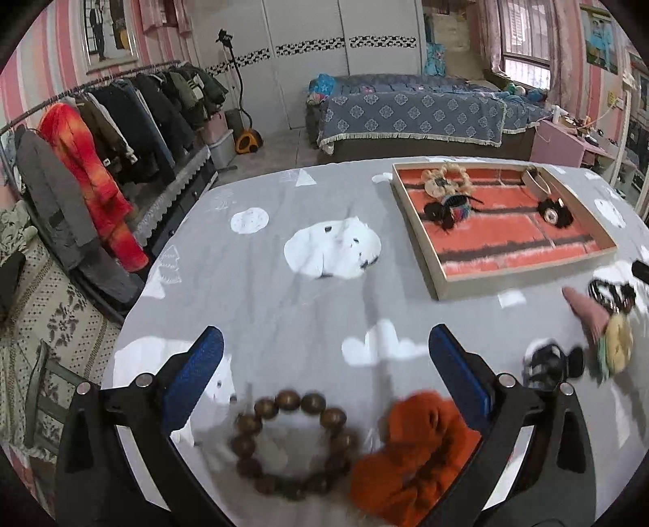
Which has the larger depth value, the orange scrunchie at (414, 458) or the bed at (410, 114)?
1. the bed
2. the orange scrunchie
1
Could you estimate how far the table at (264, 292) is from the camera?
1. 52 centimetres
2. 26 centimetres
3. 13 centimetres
2
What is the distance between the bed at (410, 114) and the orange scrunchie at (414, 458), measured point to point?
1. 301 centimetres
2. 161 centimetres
2
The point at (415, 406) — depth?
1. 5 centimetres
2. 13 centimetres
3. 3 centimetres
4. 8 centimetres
2
